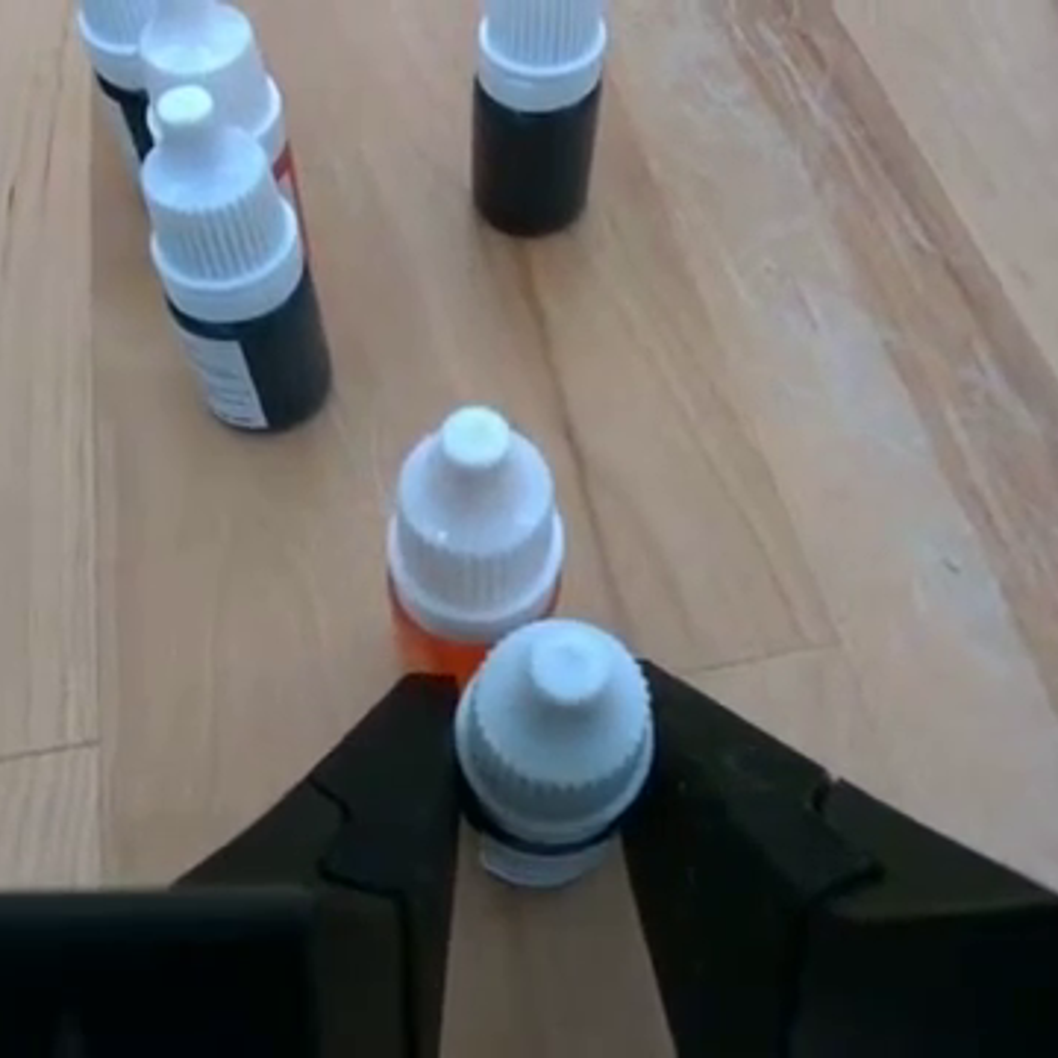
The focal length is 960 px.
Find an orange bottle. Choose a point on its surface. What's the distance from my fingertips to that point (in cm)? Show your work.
Where the fingertips would meet: pixel (535, 697), depth: about 10.9 cm
Orange bottle: pixel (474, 539), depth: about 8.4 cm
Ahead = object depth - fingertip depth = 8.4 - 10.9 = -2.5 cm
Right of the fingertips: about -0.8 cm
Down from the fingertips: about -1.8 cm
Total distance = sqrt(ahead^2 + right^2 + down^2) = sqrt((-2.5)^2 + (-0.8)^2 + (-1.8)^2) = 3.2 cm
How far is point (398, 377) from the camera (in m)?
0.142
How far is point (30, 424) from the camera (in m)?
0.140
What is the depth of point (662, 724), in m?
0.088
